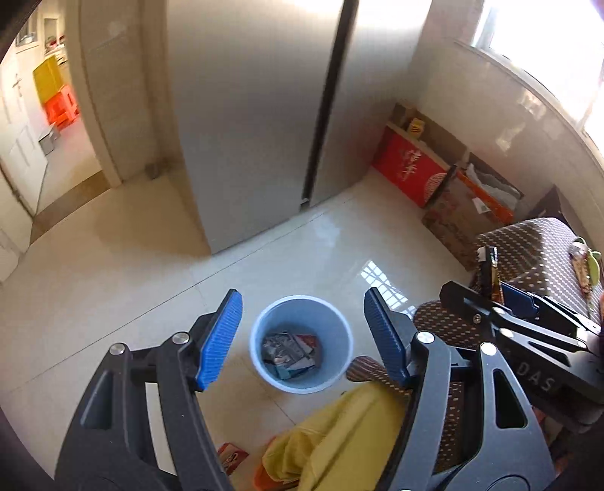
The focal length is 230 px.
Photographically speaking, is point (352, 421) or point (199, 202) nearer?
point (352, 421)

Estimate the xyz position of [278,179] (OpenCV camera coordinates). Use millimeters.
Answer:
(-81, -177, 745)

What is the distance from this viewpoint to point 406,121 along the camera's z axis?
103.7cm

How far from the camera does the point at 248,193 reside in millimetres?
703

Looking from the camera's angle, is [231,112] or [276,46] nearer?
[276,46]

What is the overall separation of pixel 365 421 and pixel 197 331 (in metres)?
0.309

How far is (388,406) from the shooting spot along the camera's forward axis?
25.2cm

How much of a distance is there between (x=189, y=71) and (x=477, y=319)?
1.676 ft

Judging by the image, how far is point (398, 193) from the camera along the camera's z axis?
1207 mm

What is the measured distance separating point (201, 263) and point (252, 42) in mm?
732

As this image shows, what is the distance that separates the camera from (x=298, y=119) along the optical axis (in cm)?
59.6

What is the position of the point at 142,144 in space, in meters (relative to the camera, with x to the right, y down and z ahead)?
(-0.822, -0.454, 0.914)

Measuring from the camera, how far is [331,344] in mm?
594

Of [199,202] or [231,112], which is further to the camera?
[199,202]

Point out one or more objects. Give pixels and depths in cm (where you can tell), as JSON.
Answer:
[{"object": "pale blue waste bin", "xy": [261, 340]}, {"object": "steel two-door fridge", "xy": [264, 113], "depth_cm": 51.4}, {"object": "small red wrapper", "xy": [232, 457]}, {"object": "yellow cloth", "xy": [347, 434]}]

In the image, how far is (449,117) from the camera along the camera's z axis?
37.87 inches

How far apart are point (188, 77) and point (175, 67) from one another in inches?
1.44

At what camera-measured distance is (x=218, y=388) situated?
0.569 m
